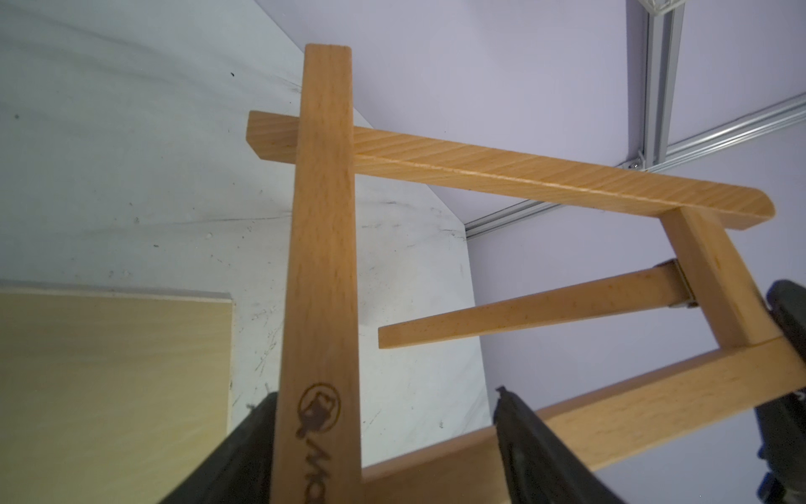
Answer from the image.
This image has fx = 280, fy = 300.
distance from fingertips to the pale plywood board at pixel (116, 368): 164 mm
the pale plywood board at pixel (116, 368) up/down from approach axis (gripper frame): down by 36 mm
